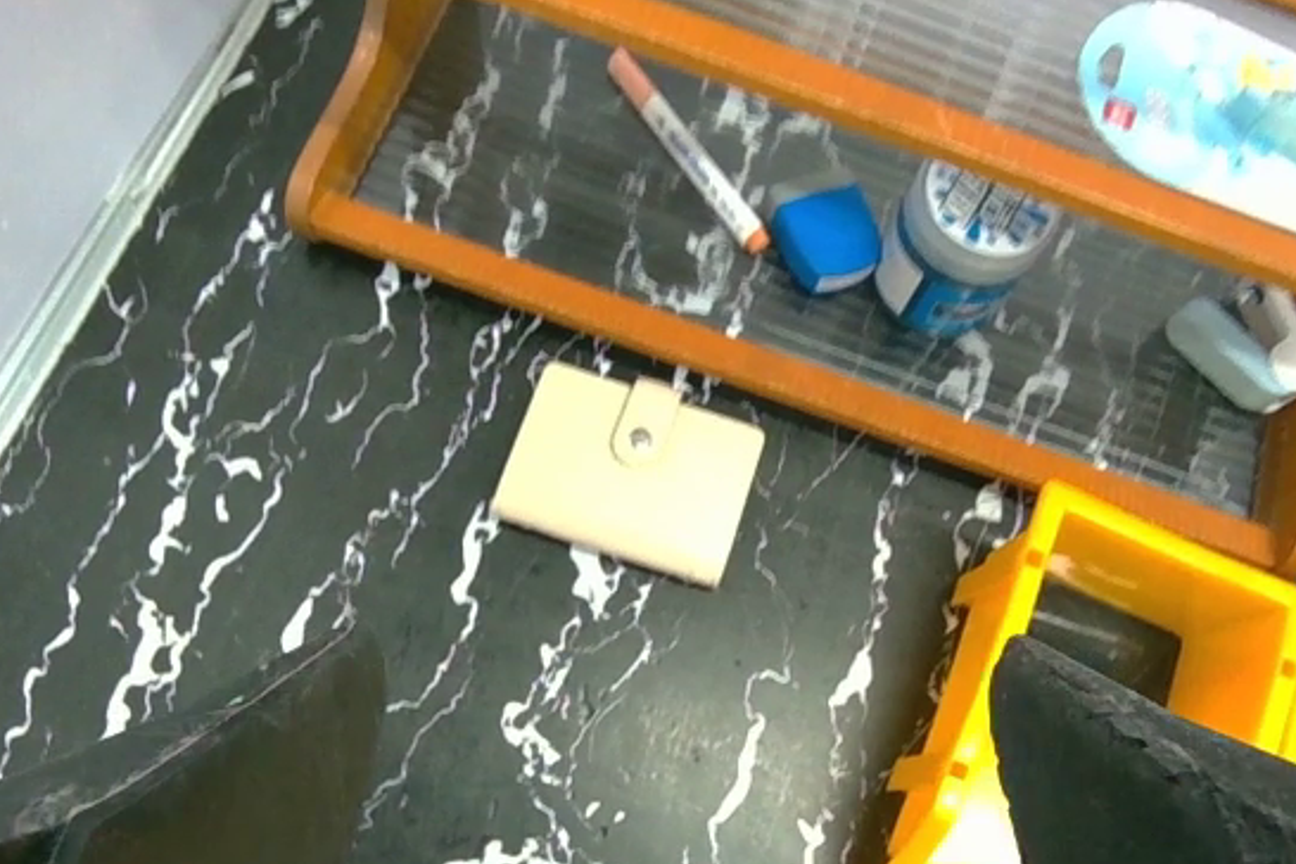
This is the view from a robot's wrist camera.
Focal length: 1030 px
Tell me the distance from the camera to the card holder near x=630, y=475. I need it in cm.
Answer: roughly 45.2 centimeters
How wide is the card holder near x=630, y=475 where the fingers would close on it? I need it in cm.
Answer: roughly 10.4 centimeters
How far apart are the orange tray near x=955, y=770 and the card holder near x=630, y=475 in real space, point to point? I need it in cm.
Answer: roughly 18.3 centimeters
